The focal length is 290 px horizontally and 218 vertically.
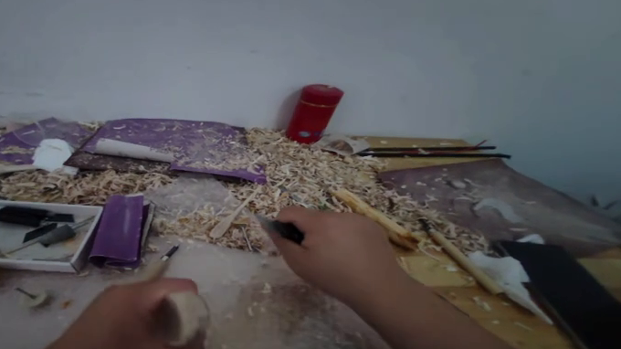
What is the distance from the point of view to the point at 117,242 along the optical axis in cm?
23.4

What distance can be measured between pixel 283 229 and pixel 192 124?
418mm

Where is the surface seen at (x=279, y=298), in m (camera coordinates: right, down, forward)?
(-0.027, 0.156, 0.264)

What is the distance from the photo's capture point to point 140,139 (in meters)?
0.431

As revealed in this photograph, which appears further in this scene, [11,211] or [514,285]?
[514,285]

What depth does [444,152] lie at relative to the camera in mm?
669

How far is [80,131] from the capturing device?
1.410 feet

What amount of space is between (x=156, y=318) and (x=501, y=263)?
1.257ft

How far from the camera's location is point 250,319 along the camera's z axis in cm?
23.6

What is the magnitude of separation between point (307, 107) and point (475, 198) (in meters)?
0.324

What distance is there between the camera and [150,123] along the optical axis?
491mm

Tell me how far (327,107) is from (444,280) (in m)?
0.375

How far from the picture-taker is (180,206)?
341 millimetres

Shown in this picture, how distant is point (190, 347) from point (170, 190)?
10.96 inches

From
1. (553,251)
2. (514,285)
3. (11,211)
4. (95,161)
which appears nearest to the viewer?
(11,211)

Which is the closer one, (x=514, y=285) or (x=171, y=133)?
(x=514, y=285)

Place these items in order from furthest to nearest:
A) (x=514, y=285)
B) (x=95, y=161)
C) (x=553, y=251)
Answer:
(x=553, y=251)
(x=514, y=285)
(x=95, y=161)

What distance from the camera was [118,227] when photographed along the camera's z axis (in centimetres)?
25.2

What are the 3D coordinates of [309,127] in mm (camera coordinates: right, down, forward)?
(-7, -111, 561)

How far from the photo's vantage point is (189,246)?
28.7 cm

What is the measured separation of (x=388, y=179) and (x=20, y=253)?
20.42 inches

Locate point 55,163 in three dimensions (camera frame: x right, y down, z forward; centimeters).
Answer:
(-35.6, -2.8, 32.4)
